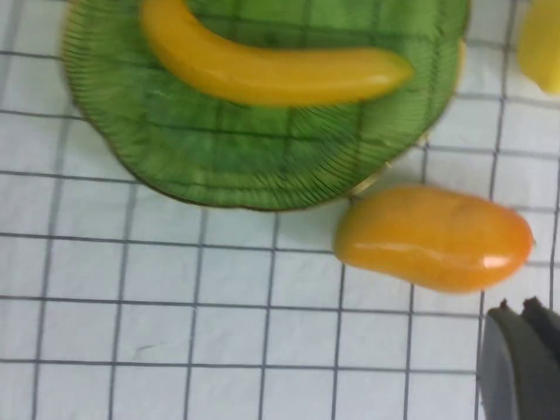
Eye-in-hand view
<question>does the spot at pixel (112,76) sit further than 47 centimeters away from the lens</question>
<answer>No.</answer>
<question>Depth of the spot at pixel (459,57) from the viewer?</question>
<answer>34.4 centimeters.</answer>
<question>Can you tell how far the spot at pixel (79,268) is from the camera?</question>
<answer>35.8 centimeters.</answer>
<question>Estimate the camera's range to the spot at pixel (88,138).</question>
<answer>36.6 centimeters.</answer>
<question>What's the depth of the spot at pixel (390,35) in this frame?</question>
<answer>37.0 centimeters.</answer>
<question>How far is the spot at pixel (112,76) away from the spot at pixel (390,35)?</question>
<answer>18.9 centimeters.</answer>
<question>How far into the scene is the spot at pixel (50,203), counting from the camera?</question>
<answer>36.2 centimeters.</answer>
